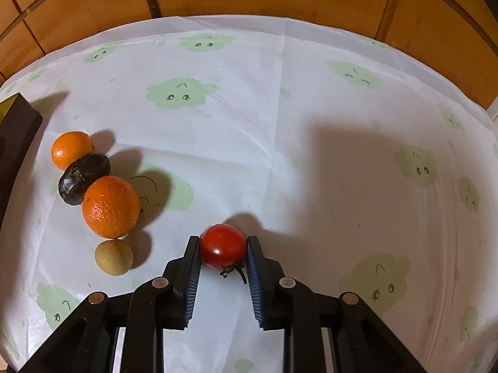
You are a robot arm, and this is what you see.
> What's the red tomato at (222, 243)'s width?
2.5 cm.
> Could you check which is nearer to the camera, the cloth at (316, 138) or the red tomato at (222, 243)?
The red tomato.
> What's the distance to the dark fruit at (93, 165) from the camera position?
12.3 cm.
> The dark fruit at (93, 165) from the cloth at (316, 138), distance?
16.4 cm.
